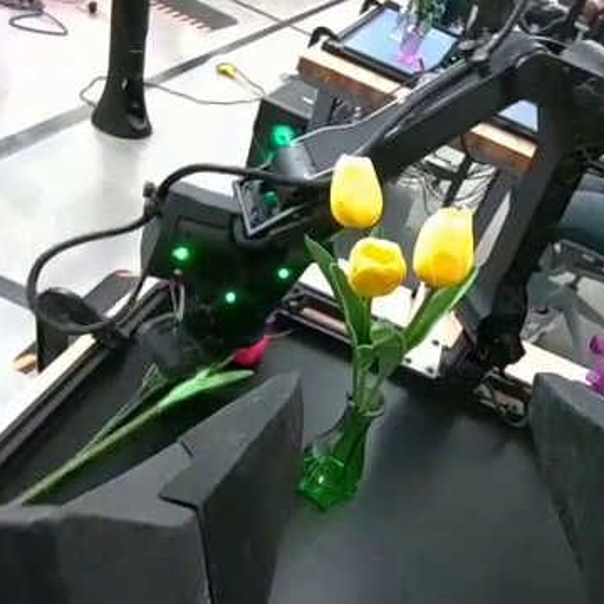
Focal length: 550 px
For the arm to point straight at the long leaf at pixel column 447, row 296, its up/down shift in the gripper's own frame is 4.8 cm down.
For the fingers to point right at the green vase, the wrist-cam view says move down.
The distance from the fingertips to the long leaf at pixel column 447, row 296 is 21.5 cm.
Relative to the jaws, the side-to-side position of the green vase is 5.1 cm left.
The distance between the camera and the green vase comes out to 50.6 cm.
